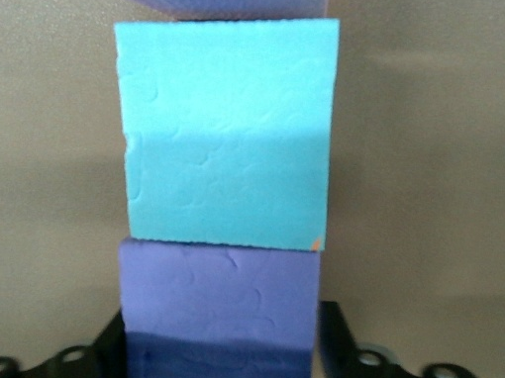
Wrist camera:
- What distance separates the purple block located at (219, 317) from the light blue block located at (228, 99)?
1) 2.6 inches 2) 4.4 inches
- 1
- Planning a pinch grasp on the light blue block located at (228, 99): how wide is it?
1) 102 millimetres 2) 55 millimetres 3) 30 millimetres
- 2
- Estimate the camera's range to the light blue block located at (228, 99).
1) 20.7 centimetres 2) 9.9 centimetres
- 2
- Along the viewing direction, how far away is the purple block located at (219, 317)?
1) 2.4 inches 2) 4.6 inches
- 2
